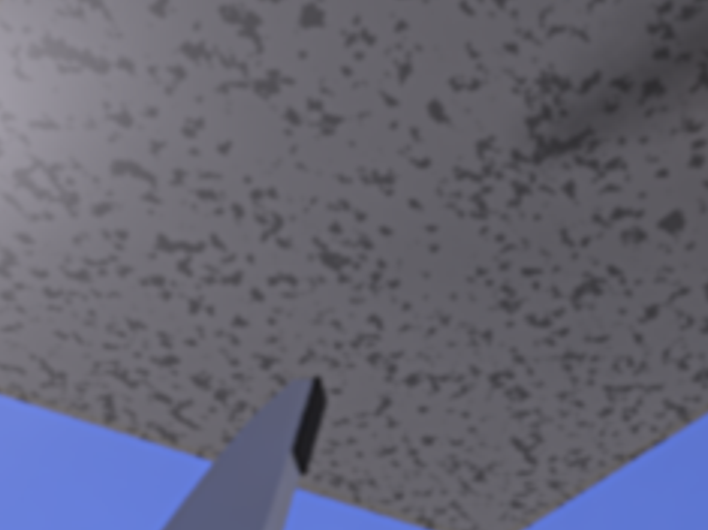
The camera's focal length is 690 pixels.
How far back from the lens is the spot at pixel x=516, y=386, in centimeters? 21.9
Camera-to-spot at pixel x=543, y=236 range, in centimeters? 17.5
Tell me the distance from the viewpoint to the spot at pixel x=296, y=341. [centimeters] 21.5
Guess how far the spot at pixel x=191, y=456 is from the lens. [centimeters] 26.3
